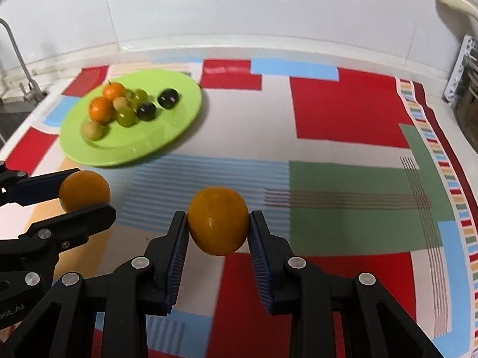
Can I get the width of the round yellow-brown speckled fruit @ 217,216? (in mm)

Around 29 millimeters across.

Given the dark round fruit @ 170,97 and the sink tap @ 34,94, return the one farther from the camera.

The sink tap.

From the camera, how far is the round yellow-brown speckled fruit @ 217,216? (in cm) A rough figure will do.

That's 10 centimeters.

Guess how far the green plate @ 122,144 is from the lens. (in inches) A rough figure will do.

It's about 11 inches away.

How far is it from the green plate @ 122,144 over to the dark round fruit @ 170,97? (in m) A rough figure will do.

I'd say 0.09 meters.

